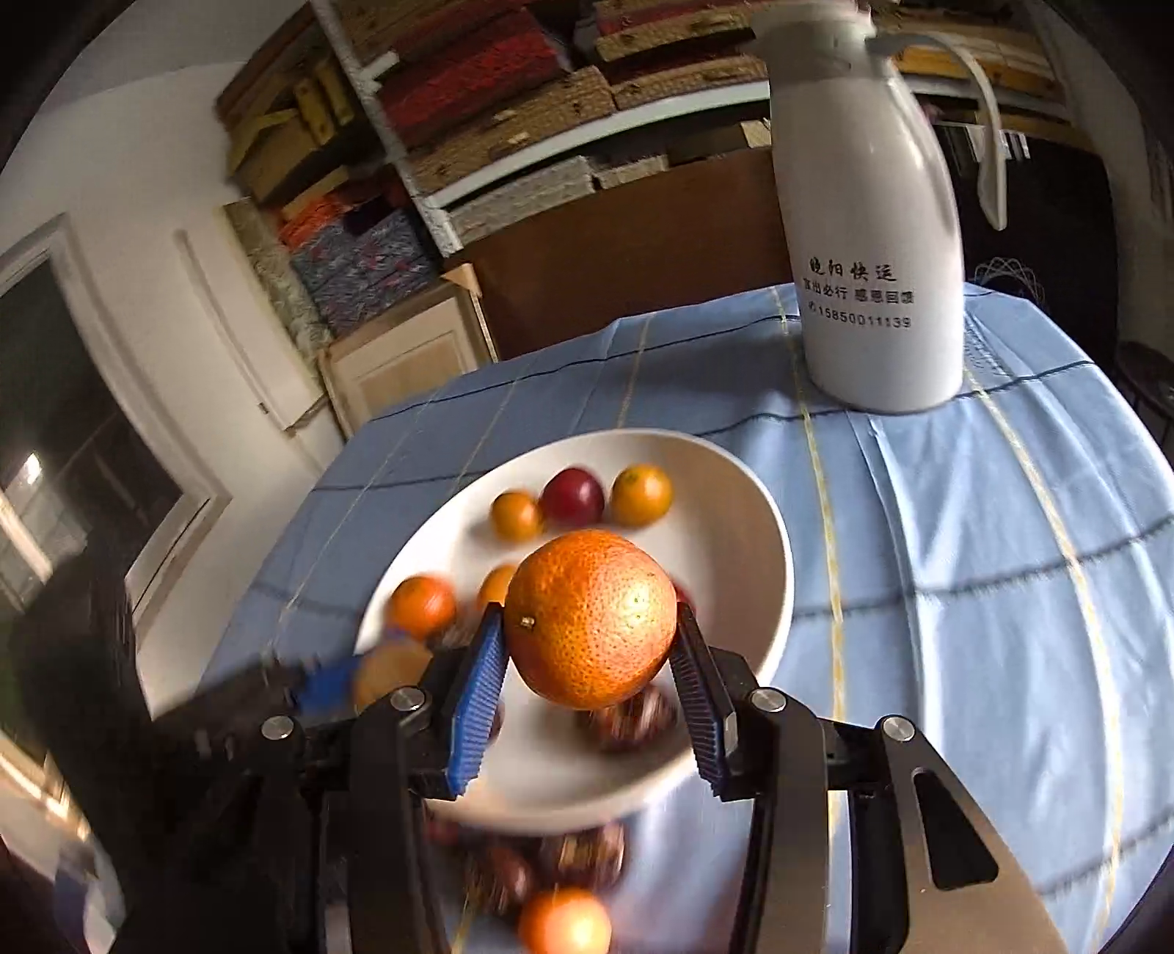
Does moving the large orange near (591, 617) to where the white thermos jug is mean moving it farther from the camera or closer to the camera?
farther
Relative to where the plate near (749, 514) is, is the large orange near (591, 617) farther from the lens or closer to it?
closer
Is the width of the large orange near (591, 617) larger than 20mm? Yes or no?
yes
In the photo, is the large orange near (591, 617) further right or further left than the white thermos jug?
left
